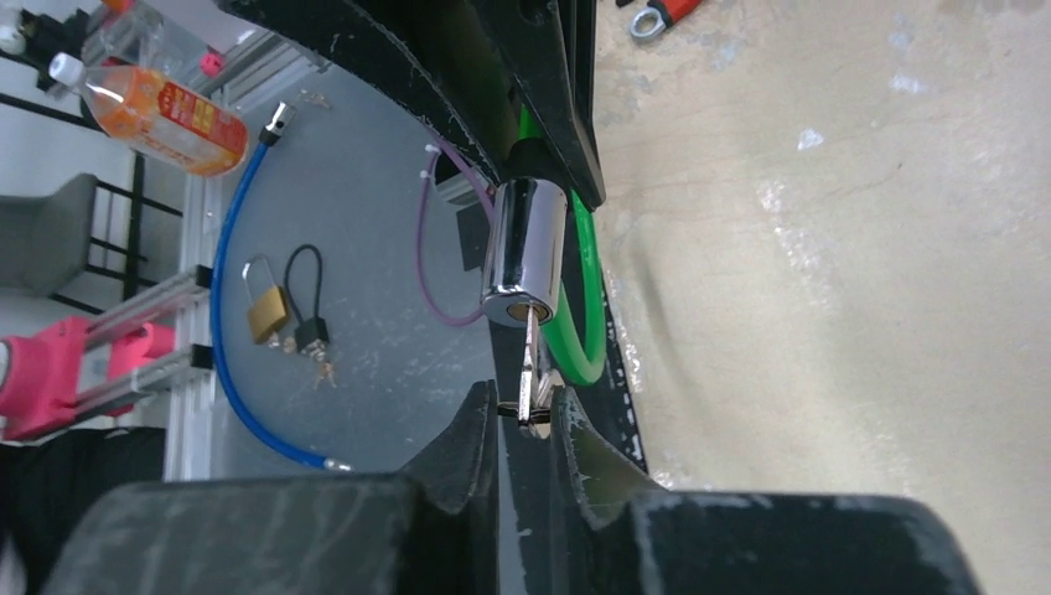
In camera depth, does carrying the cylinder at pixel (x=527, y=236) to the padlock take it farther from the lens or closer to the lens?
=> Farther.
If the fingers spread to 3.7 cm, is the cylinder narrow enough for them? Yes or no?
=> Yes.
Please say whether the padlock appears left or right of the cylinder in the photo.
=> Left.
